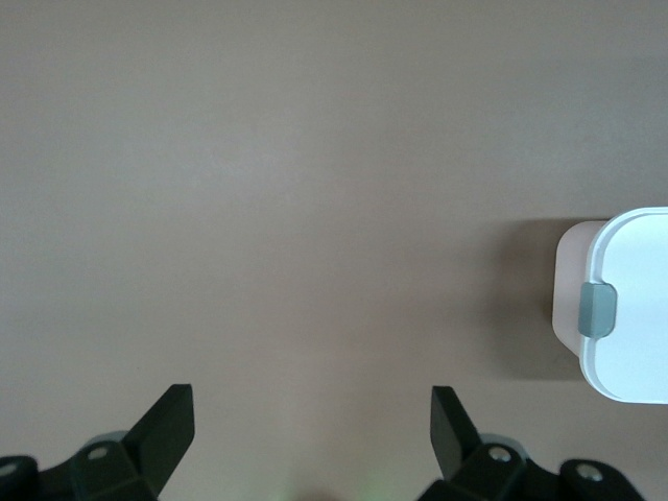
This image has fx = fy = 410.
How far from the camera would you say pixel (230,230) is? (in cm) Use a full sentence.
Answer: Pixel (230,230) appears at a camera distance of 64.0 cm.
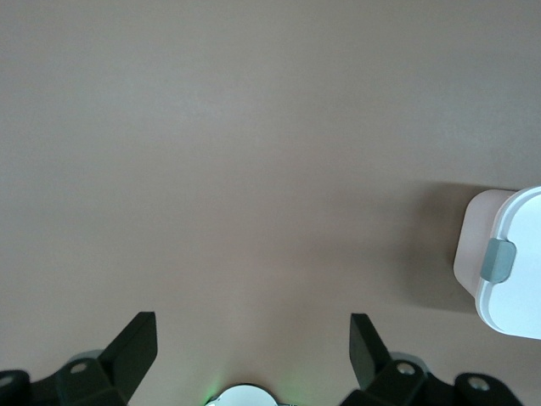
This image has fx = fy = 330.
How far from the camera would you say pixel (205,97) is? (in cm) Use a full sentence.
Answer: Pixel (205,97) appears at a camera distance of 61.8 cm.
